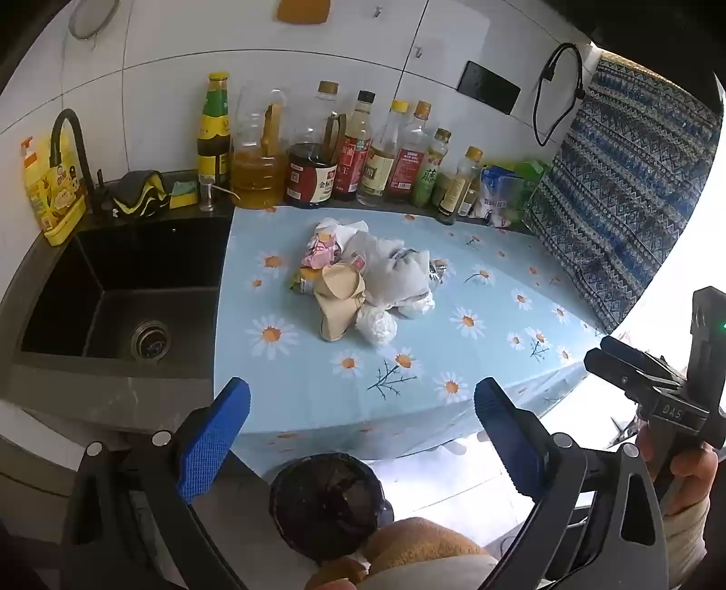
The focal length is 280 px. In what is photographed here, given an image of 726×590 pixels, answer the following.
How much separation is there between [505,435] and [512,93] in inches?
30.33

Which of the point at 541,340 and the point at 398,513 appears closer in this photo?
the point at 541,340

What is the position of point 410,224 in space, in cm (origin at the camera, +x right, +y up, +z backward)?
(10.2, 17.4, -59.8)

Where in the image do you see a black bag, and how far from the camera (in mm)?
[325, 502], 588 mm

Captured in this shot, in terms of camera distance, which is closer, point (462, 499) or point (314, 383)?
point (314, 383)

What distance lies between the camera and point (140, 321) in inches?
18.89

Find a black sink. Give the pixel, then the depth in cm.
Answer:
(127, 295), 49.7 cm

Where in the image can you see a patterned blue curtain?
(626, 200)

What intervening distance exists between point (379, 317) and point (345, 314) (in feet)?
0.140

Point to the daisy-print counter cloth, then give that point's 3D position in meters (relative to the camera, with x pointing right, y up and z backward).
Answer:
(477, 354), at (0.173, -0.079, -0.402)

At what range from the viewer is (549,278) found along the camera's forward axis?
63.0 cm

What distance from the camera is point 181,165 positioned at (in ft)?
1.553

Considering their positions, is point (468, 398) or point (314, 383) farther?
point (468, 398)

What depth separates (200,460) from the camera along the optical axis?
0.216 feet

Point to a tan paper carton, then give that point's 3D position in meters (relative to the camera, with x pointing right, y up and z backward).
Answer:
(338, 302), at (-0.030, 0.001, -0.329)

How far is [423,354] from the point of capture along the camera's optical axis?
379 millimetres

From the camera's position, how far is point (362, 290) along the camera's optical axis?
0.338 metres

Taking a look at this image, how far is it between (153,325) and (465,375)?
62.2 centimetres

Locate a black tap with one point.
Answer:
(82,156)

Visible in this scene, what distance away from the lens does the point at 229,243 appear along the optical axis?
1.393 ft

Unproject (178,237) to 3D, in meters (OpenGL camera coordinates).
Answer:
(-0.374, 0.133, -0.463)

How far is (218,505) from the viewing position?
74.8cm
